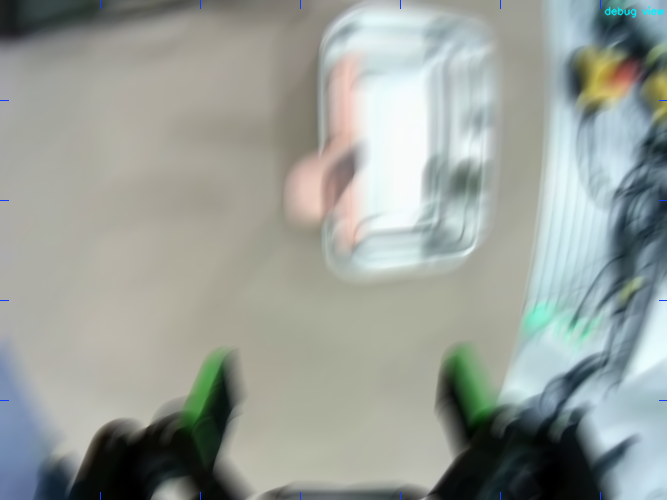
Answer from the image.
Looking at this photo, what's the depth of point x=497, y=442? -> 84 mm, roughly.
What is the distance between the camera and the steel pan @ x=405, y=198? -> Around 325 mm.
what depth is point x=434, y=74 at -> The camera is 288 mm from point x=434, y=74.
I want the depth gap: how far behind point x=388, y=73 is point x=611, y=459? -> Estimated 138 mm.
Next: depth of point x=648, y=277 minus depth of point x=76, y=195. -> by 417 mm
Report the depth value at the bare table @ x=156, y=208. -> Maybe 282 mm.
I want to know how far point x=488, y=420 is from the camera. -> 94 mm or so.
